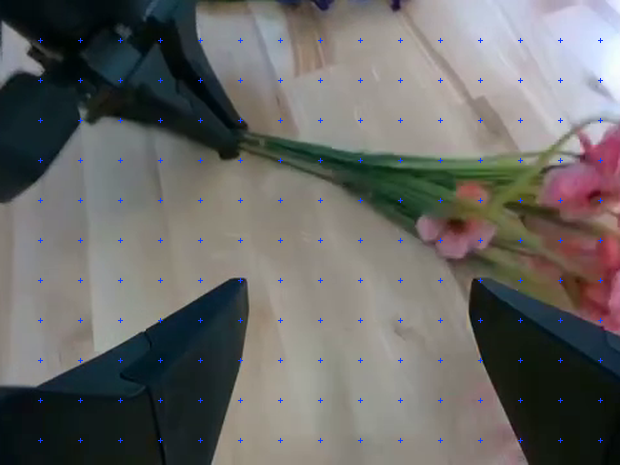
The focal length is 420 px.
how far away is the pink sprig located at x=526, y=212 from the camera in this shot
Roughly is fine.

194 mm, roughly.

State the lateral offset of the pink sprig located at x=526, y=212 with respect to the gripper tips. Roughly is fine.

Something like 81 mm right.

